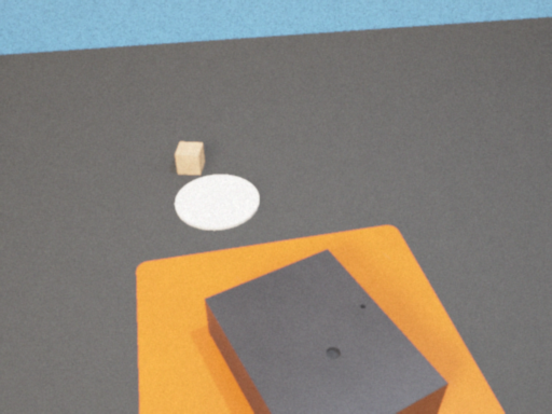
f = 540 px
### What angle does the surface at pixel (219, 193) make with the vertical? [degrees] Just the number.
90

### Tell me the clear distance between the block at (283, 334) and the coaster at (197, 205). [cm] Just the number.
12.8

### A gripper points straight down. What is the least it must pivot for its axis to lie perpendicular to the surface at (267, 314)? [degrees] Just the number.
0

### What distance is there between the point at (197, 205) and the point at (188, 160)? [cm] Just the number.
7.5

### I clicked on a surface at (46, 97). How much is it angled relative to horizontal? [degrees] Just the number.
0

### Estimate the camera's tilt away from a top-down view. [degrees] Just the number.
50

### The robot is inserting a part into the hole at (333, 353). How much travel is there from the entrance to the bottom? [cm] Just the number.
0.4

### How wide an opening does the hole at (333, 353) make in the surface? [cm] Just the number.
1.2

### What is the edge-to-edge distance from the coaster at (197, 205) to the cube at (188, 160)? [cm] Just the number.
1.2

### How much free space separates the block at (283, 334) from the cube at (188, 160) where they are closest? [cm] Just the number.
24.3

